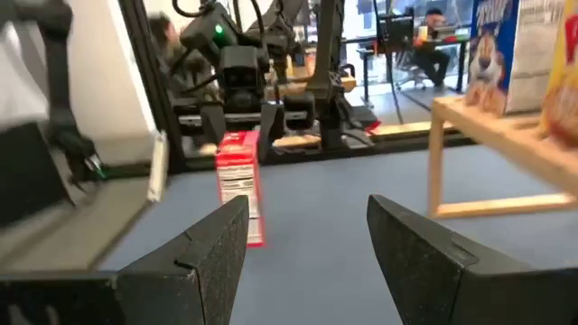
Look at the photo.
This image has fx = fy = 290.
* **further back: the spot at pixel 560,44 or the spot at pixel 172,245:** The spot at pixel 560,44
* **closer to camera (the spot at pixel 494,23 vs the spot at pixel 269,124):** The spot at pixel 494,23
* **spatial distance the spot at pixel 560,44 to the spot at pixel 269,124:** 0.264 m
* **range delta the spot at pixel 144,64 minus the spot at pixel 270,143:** 0.223 m
